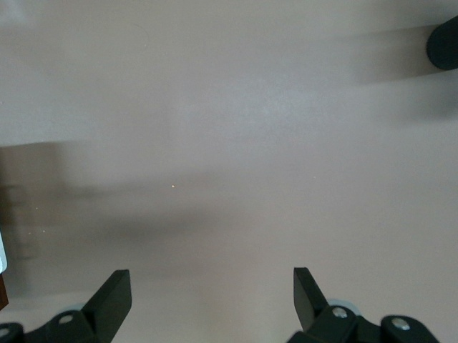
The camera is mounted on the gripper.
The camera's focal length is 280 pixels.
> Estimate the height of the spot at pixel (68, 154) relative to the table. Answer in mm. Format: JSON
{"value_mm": 0}
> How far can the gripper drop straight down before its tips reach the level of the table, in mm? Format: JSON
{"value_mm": 446}
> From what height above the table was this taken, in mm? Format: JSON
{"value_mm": 601}
